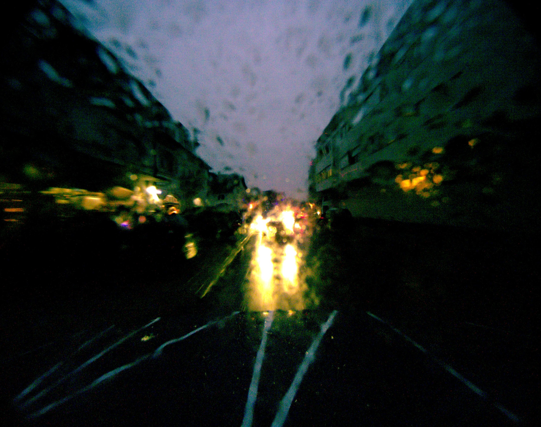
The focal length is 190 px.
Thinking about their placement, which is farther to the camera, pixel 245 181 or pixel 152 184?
pixel 245 181

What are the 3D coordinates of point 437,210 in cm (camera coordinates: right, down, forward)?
(763, -22, 875)

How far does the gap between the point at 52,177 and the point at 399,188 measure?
1631 cm

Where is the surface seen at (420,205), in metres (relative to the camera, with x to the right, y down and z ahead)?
(7.64, -0.53, 9.76)

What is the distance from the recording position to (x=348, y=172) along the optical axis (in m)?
16.7

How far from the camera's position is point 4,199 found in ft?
22.0

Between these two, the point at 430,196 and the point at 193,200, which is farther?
the point at 193,200

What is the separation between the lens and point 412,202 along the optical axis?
10308 mm

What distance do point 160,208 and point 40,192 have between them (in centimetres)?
691

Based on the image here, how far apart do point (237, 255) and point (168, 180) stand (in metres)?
11.0

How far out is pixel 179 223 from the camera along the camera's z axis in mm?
5325

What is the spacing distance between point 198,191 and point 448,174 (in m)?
18.9

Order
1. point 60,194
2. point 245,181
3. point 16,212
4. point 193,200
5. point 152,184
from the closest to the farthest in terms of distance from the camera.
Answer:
point 16,212 < point 60,194 < point 152,184 < point 193,200 < point 245,181

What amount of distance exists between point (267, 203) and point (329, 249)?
56949mm

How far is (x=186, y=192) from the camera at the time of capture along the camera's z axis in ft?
58.1

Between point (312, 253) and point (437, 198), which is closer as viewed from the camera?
point (312, 253)

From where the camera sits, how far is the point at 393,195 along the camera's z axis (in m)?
11.9

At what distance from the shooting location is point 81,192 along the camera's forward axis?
26.3 feet

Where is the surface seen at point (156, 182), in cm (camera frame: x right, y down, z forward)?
(-741, -215, 1223)

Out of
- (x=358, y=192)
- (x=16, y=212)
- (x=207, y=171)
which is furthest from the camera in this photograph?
(x=207, y=171)

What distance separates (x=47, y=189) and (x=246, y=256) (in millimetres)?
7482

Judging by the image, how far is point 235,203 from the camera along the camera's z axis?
39.7 m

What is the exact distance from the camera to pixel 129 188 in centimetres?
1083
